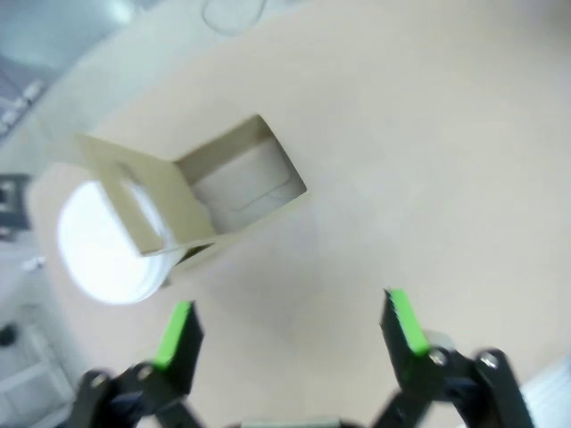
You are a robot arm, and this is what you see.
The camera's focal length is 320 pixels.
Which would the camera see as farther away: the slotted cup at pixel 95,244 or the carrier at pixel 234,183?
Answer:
the carrier
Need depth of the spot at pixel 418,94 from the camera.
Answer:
0.344 m
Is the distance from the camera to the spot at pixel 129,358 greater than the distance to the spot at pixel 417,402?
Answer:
yes
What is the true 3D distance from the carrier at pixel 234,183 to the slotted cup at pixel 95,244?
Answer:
0.195 m
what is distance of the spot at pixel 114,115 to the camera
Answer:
0.391 m
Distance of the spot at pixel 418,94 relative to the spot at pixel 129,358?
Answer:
0.510 m
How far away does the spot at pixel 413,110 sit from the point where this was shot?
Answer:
0.345 m
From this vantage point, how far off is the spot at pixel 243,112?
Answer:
0.369 m
